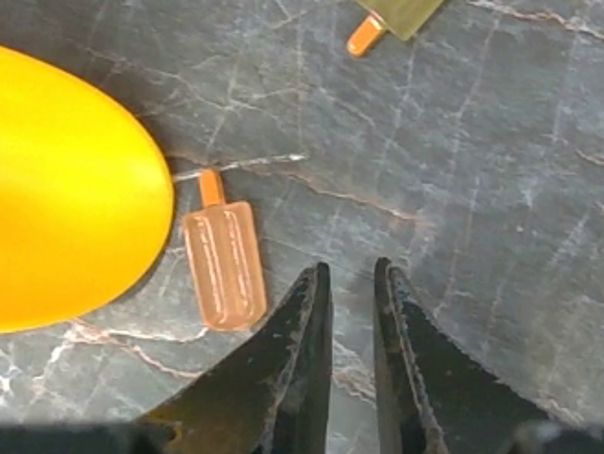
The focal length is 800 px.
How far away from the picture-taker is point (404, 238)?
16.8 centimetres

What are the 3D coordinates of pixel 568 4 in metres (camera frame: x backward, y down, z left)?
(-0.160, -0.046, -0.056)

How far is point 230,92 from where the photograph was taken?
174 mm

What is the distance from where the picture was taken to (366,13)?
16.8 centimetres

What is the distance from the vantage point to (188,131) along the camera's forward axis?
176mm

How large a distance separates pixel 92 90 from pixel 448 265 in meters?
0.080

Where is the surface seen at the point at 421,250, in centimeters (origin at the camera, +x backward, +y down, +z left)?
(-16.8, 0.5, -2.6)

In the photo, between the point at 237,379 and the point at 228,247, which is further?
the point at 228,247

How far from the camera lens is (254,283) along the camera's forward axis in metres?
0.173

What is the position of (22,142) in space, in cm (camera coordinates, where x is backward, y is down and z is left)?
(-16.1, -1.7, 5.5)

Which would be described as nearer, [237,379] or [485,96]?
[237,379]

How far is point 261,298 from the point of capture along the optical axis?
0.567 feet

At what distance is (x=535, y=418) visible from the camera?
0.081 metres

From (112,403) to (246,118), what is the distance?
7.0cm

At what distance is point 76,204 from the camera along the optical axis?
0.536 ft

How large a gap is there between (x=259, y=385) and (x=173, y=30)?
0.107 meters

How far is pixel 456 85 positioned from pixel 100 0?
0.081 m

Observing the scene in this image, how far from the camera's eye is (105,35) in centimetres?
17.8

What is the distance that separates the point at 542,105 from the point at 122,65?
0.302ft

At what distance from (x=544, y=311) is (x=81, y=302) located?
94mm
